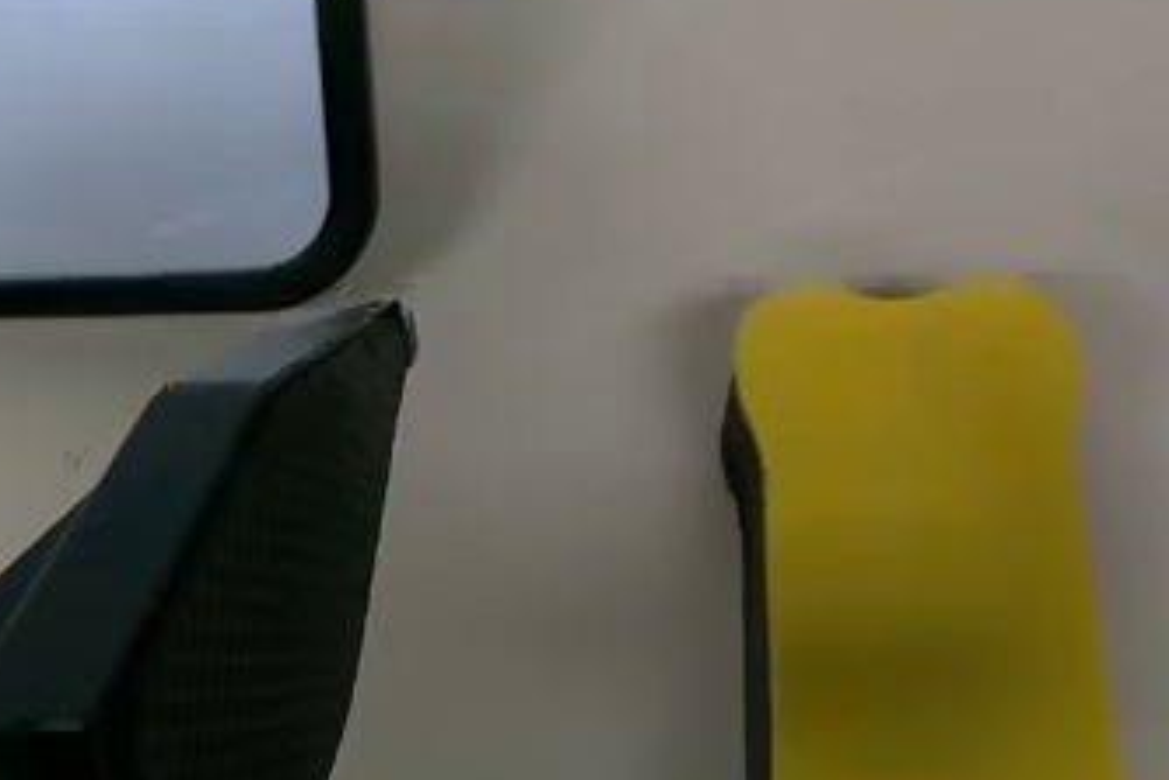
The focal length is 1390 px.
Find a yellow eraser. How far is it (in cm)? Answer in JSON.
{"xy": [932, 648], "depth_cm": 14.1}
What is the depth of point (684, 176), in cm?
17.6
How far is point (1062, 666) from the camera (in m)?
0.14
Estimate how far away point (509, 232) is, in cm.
17.3
